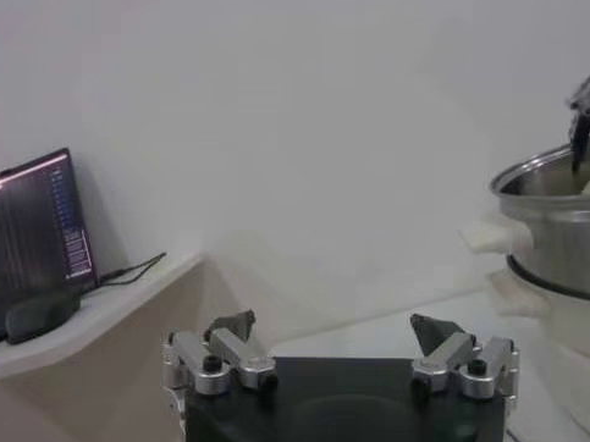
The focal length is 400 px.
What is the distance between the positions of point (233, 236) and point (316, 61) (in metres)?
0.33

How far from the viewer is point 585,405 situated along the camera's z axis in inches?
12.29

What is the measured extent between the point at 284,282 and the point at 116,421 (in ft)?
1.57

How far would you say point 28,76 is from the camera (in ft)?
2.48

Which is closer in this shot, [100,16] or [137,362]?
[100,16]

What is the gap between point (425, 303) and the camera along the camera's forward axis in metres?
0.67

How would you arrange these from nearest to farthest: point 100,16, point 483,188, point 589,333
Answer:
point 589,333 < point 483,188 < point 100,16

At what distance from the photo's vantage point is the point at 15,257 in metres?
0.76

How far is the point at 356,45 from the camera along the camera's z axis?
24.58 inches

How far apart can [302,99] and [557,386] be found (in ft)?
1.70

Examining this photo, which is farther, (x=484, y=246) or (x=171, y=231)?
(x=171, y=231)

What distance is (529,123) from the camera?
58.6cm

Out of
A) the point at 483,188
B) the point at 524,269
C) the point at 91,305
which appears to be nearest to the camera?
the point at 524,269

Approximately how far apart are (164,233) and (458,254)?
51.9 cm

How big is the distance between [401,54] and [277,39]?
0.20 m

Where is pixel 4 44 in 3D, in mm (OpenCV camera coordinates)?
(-527, -320, 755)

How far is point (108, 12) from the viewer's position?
27.73 inches

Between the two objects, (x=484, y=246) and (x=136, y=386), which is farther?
(x=136, y=386)

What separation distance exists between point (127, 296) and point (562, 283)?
50.1 centimetres

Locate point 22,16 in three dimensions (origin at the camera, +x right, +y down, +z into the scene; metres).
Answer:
(-0.484, -0.364, 0.738)

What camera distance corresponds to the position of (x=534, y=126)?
0.58 m

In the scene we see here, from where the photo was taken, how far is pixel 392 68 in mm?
618

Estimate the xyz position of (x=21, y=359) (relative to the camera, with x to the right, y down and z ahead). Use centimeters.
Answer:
(-28.0, 14.2, 42.5)
